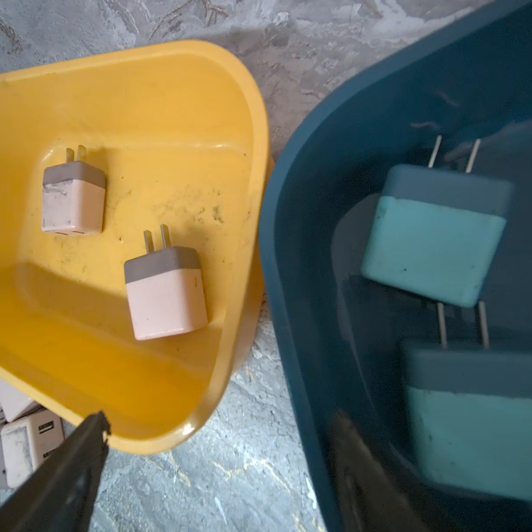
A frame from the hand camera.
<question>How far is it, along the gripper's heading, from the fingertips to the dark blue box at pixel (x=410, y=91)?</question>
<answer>Along where the gripper points, the separation between its tips and the dark blue box at pixel (x=410, y=91) is 0.055 m.</answer>
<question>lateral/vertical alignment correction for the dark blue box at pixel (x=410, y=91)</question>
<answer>The horizontal and vertical correction to target the dark blue box at pixel (x=410, y=91) is 0.063 m to the right and 0.091 m up.</answer>
